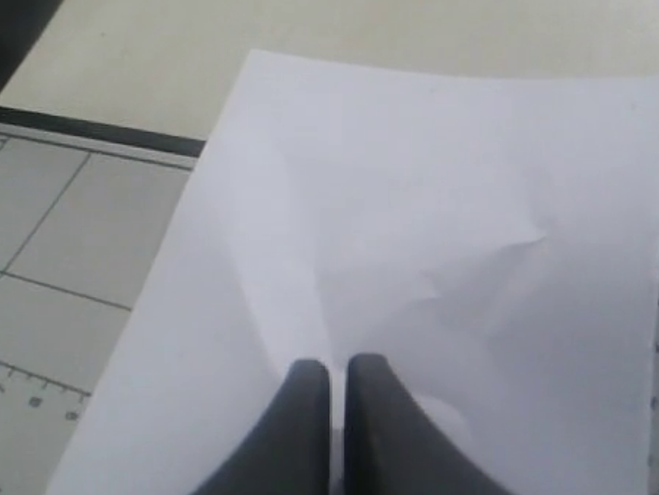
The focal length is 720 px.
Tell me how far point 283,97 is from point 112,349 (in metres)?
0.081

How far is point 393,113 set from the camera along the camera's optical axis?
18.6 cm

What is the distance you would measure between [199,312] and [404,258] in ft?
0.152

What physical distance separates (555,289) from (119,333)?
93 millimetres

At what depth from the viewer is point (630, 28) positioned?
0.746 ft

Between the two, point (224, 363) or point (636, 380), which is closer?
point (636, 380)

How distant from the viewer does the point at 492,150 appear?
0.560 feet

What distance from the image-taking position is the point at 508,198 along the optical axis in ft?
0.525

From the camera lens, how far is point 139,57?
0.280m

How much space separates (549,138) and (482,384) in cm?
6.6

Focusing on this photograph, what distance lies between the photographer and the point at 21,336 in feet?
0.545

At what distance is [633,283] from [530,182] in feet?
0.111

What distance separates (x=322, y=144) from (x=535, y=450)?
92 mm

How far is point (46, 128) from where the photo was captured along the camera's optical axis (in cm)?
20.9

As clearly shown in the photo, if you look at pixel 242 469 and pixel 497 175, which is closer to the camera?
pixel 242 469

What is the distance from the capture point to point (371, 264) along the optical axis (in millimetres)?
158

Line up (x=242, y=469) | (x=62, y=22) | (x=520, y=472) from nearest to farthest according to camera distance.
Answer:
1. (x=242, y=469)
2. (x=520, y=472)
3. (x=62, y=22)

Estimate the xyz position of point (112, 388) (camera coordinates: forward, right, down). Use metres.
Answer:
(0.152, -0.045, 0.030)

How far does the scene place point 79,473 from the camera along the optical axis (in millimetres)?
142

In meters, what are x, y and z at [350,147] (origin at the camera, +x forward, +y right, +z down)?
(0.181, 0.005, -0.025)

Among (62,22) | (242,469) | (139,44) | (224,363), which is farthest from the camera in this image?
(62,22)

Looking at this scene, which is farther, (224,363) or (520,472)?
(224,363)

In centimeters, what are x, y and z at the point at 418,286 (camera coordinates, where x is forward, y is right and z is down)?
(15.1, 1.9, 0.8)
